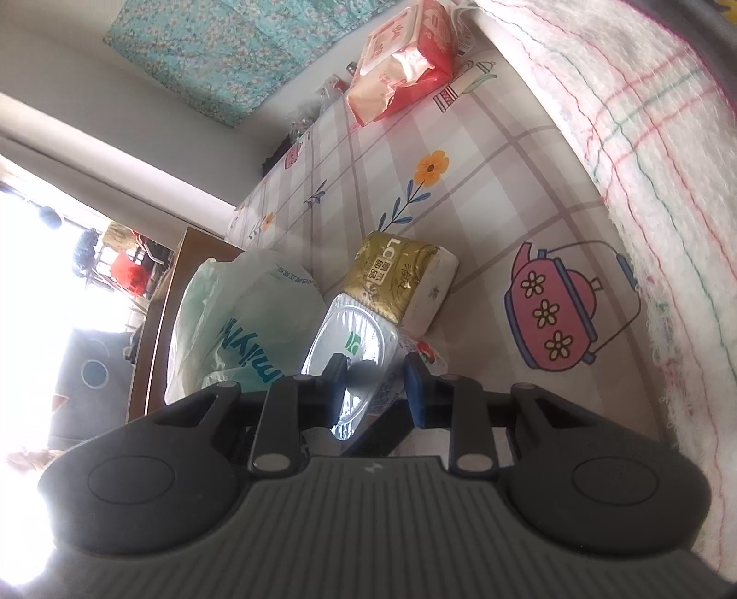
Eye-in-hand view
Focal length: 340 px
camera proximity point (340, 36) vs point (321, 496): Point (321, 496).
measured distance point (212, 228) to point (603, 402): 2002 mm.
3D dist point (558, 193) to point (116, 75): 2309 mm.
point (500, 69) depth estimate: 256 mm.
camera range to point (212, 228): 1805 mm.
